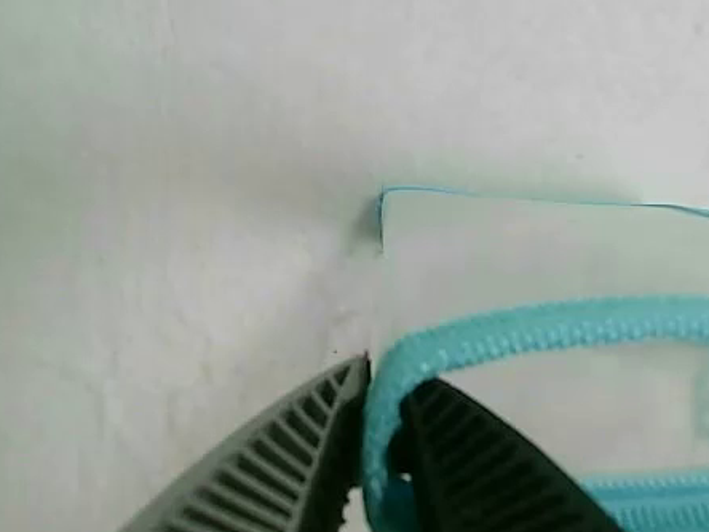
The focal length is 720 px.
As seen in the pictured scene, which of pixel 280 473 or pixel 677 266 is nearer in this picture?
pixel 280 473

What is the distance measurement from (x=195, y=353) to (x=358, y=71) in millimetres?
123

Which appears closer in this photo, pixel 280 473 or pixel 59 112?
pixel 280 473

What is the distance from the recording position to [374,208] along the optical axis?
276mm

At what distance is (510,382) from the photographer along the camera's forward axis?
0.809 ft

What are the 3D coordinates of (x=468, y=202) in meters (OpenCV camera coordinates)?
(0.043, -0.024, 0.271)

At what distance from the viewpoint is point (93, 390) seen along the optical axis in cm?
28.3

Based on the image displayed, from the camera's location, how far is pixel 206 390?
0.284 metres

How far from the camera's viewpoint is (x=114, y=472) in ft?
0.942

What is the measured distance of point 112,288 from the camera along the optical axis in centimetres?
27.8

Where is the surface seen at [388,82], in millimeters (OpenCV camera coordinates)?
(13, -69, 269)

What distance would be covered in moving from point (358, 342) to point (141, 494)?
0.327 feet

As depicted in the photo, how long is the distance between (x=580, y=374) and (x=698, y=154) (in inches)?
4.03

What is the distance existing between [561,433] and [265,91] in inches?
6.38

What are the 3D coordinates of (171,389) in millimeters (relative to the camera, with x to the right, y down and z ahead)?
(-69, 46, 283)

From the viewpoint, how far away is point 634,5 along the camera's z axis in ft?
0.878

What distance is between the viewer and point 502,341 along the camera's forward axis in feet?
0.396

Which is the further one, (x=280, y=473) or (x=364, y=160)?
(x=364, y=160)

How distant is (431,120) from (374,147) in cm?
2.4

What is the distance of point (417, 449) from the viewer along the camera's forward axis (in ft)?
0.355

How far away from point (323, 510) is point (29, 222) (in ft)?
0.691
